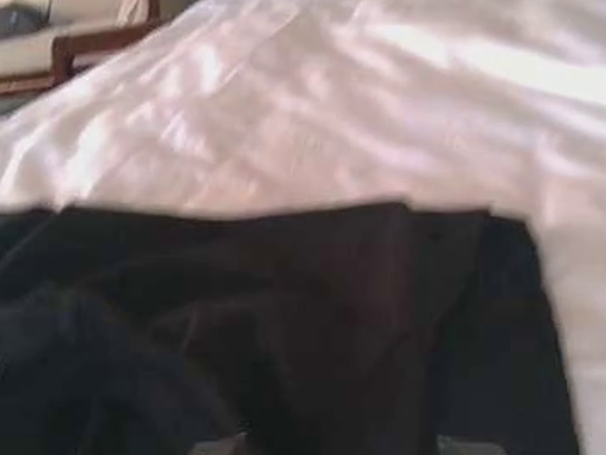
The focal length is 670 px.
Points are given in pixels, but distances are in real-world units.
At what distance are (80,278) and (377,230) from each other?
0.636 ft

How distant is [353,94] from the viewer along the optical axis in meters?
0.754

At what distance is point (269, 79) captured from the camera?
2.883 feet

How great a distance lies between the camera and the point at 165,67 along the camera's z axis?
3.586 ft

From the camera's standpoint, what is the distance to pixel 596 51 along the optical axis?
68.4 cm

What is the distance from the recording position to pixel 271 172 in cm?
62.3

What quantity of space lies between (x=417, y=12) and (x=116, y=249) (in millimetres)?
699

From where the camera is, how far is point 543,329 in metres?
0.336

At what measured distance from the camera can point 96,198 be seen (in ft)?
2.045

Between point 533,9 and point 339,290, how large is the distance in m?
0.696

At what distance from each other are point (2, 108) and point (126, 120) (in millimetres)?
3469

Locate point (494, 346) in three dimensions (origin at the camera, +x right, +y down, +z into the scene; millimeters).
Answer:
(96, 60, 327)

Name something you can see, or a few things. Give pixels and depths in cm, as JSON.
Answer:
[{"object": "shirt", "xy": [200, 334], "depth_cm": 34.3}]

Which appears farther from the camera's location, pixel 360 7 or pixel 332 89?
pixel 360 7

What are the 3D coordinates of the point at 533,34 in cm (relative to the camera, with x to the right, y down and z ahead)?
(26.5, -21.8, 78.5)

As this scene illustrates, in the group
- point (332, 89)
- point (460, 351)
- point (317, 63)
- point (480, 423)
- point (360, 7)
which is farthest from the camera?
point (360, 7)

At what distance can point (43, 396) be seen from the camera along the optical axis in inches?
13.25

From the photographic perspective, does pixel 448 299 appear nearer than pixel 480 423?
No
